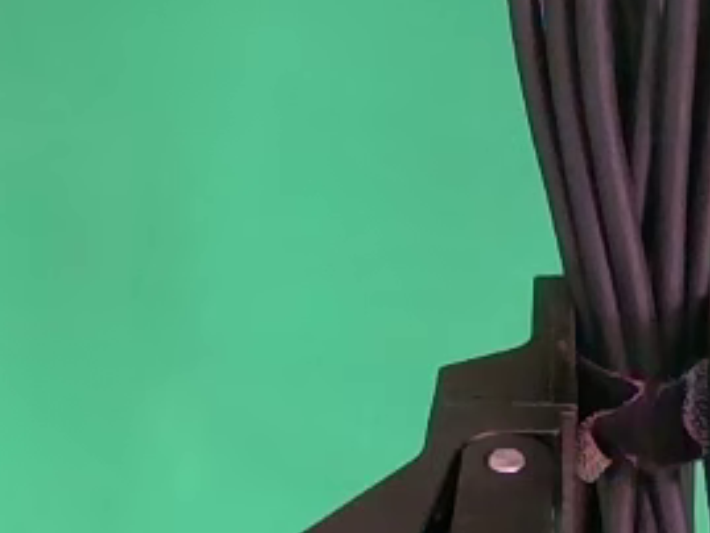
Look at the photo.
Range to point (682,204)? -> 0.139 m.
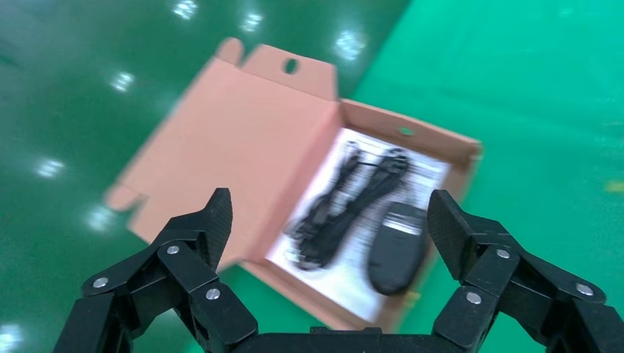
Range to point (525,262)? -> 0.105 m.
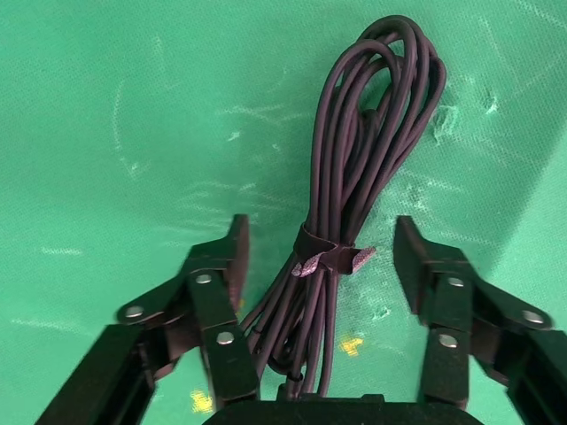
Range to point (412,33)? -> 0.130 m.
